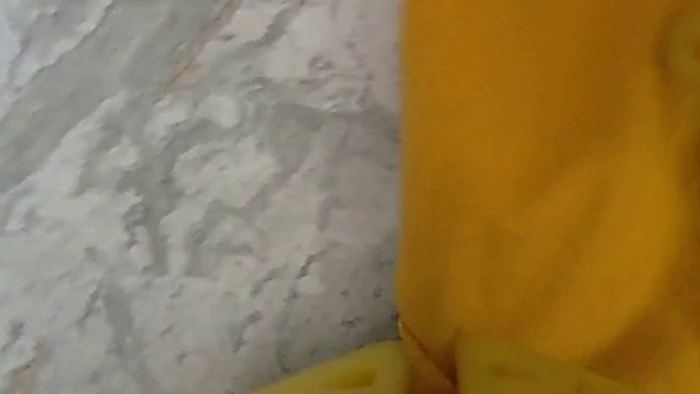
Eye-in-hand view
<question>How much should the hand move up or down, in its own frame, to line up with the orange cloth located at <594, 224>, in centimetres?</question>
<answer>1.2 cm up.</answer>
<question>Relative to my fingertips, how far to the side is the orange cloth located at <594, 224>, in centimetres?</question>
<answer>2.3 cm to the right.</answer>
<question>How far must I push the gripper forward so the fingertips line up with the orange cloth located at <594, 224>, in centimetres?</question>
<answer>~1.7 cm.</answer>
